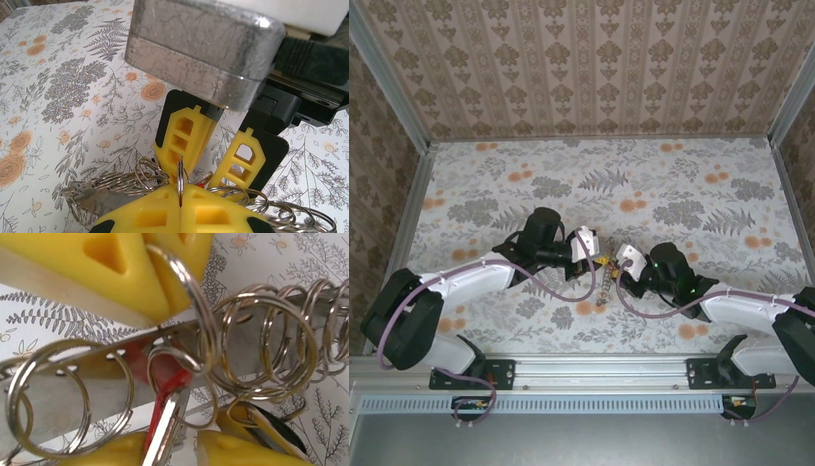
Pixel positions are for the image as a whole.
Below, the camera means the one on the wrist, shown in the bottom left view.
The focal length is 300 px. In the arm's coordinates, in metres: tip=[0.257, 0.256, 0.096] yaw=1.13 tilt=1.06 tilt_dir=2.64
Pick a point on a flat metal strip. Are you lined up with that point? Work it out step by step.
Flat metal strip: at (76, 392)
Spot straight below the gripper: (174, 444)
Error right in the image ≈ -0.031 m
Error up in the image ≈ 0.012 m
Image right, in the arm's axes = (cos(yaw), sin(yaw)) = (cos(1.13), sin(1.13)) = (0.427, 0.904)
Image up, in the arm's axes = (-sin(yaw), cos(yaw)) = (-0.904, 0.427)
Move = error right × image right + error up × image up = -0.031 × (0.427, 0.904) + 0.012 × (-0.904, 0.427) = (-0.024, -0.023) m
Goal = tip + move = (0.257, 0.256) + (-0.024, -0.023) = (0.233, 0.233) m
Distance to move = √((-0.024)² + (-0.023)²) = 0.033 m
Lined up (within 0.02 m)? 0.033 ≥ 0.02, so no
